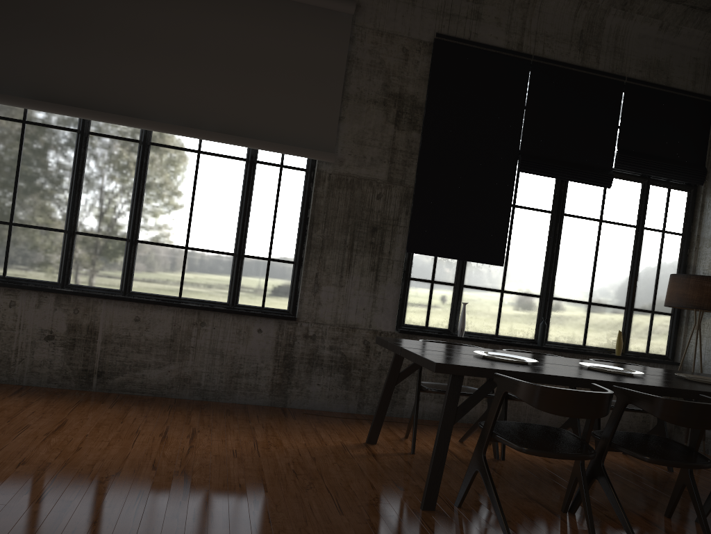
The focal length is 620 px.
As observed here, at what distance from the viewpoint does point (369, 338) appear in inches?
274

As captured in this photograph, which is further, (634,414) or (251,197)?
(634,414)

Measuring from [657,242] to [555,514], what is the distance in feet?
15.5

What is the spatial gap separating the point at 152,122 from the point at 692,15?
6498mm

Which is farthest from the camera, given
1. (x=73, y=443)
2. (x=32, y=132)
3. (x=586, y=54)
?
(x=586, y=54)

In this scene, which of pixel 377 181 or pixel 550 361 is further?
pixel 377 181

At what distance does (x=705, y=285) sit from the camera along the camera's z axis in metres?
6.84

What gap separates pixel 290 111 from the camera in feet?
21.8

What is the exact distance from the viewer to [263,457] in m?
4.85

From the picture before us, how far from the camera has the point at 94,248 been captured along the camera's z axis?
6396mm

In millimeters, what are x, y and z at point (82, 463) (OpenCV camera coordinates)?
(-1860, 1200, 4189)

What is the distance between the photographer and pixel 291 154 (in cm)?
657

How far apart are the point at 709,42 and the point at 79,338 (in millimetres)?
8244

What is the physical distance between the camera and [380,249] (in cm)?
696

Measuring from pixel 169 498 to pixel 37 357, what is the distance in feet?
10.7

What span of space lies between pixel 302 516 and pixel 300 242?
361 cm

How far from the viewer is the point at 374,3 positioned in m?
6.85

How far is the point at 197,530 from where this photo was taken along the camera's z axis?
3.38 meters

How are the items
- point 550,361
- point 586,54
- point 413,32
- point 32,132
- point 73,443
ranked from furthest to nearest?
point 586,54, point 413,32, point 32,132, point 550,361, point 73,443

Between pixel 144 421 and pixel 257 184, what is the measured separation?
275 cm

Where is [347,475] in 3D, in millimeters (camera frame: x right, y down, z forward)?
(-61, 1436, 4699)

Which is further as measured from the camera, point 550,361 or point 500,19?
point 500,19

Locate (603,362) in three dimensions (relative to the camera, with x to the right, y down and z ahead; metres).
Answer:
(2.48, 0.76, 6.16)
